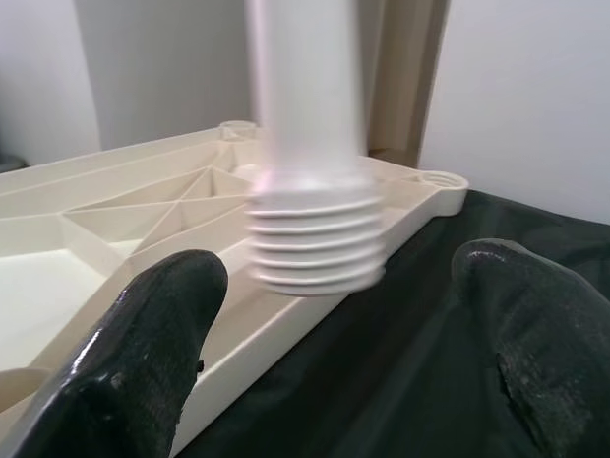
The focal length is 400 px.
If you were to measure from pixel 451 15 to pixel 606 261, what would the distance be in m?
0.341

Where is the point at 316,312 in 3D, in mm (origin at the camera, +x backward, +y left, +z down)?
(-235, -7, 49)

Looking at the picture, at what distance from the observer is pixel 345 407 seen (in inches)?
7.19

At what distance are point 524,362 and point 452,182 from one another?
400 mm

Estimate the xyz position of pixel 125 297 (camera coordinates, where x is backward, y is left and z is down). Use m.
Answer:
(-0.073, 0.033, 0.013)

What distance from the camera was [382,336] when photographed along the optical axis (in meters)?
0.233

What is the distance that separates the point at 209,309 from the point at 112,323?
0.025m

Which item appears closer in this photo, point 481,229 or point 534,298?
point 534,298

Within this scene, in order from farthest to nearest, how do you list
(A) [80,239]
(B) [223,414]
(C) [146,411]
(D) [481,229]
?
(D) [481,229] > (A) [80,239] > (B) [223,414] > (C) [146,411]

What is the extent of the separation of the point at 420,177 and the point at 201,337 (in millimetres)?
402

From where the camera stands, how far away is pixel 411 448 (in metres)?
0.165

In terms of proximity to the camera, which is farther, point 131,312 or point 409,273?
point 409,273

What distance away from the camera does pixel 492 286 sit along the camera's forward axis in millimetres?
81

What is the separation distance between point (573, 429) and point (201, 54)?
90.5cm

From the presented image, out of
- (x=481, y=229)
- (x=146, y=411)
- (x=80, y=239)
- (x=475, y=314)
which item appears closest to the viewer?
(x=146, y=411)

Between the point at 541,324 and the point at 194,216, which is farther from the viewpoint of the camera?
the point at 194,216

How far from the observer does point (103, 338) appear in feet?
0.207

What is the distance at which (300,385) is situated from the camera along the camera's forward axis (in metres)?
0.193

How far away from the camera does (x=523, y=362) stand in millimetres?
71

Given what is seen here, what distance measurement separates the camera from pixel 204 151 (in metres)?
0.531

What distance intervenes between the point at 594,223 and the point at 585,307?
18.39 inches

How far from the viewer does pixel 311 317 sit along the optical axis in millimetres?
232

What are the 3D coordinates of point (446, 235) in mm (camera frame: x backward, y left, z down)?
(-377, -134, 7)
